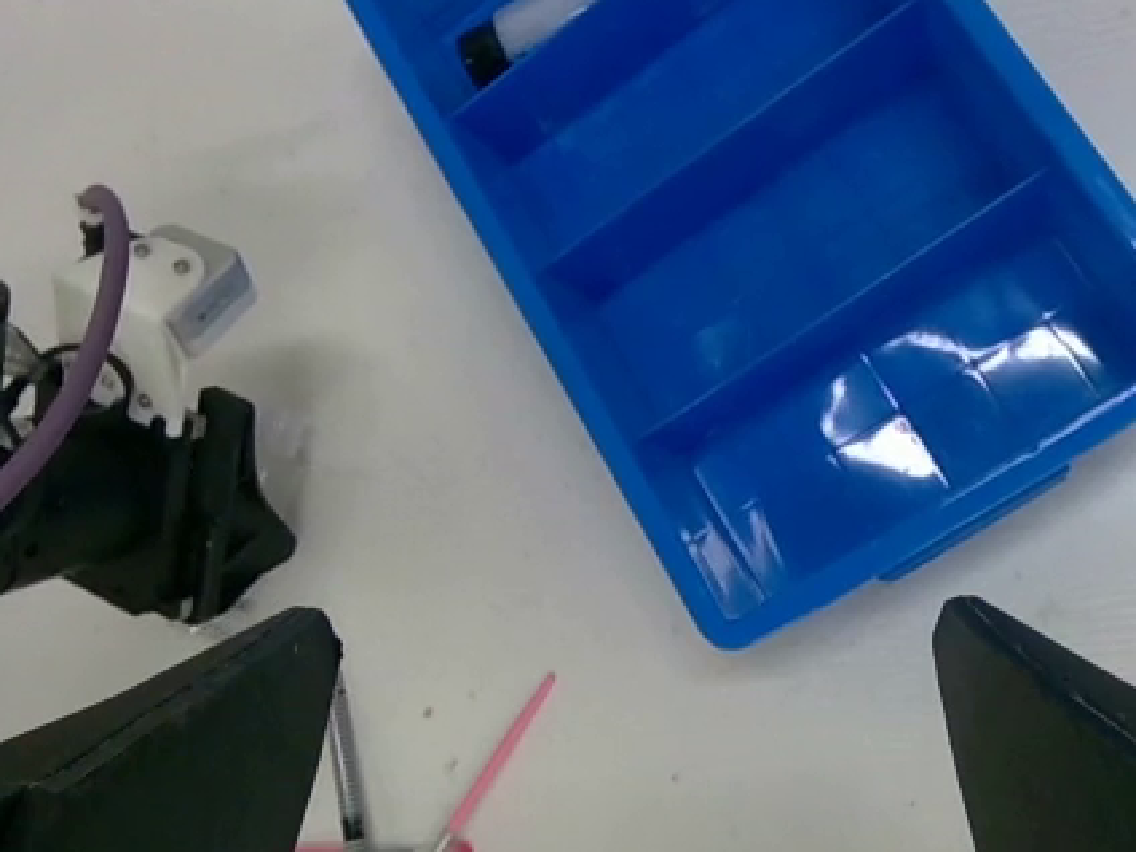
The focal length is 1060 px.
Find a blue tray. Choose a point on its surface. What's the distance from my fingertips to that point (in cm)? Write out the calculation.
Where the fingertips would meet: at (632, 622), depth ~ 14.9 cm
Blue tray: at (874, 384), depth ~ 43.8 cm
Ahead = object depth - fingertip depth = 43.8 - 14.9 = 28.9 cm
Right of the fingertips ~ 9.0 cm
Down from the fingertips ~ -6.1 cm
Distance = sqrt(ahead**2 + right**2 + down**2) = sqrt(28.9**2 + 9.0**2 + (-6.1)**2) = 30.9 cm
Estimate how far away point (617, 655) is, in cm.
47.0
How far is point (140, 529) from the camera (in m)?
0.41
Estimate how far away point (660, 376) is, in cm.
46.8
